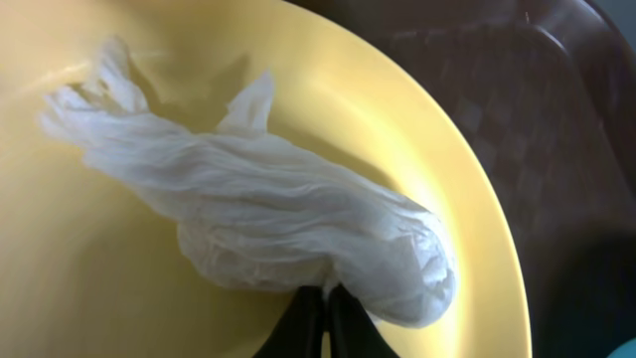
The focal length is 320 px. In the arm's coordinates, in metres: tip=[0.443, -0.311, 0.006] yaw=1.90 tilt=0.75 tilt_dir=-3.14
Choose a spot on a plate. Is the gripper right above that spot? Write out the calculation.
Plate: at (106, 296)
Where the gripper would land: (317, 293)
Offset right in the picture ≈ -0.059 m
Offset up in the picture ≈ -0.001 m
Picture right, in the arm's axes = (cos(yaw), sin(yaw)) = (cos(1.90), sin(1.90)) = (-0.323, 0.946)
Picture up, in the arm's axes = (-sin(yaw), cos(yaw)) = (-0.946, -0.323)
Move = offset right * picture right + offset up * picture up = -0.059 * (-0.323, 0.946) + (-0.001) * (-0.946, -0.323) = (0.020, -0.055) m
Target = tip + move = (0.443, -0.311) + (0.020, -0.055) = (0.463, -0.366) m
Length of the move = sqrt(0.020^2 + (-0.055)^2) = 0.059 m
Lined up (within 0.02 m)? 0.059 >= 0.02, so no
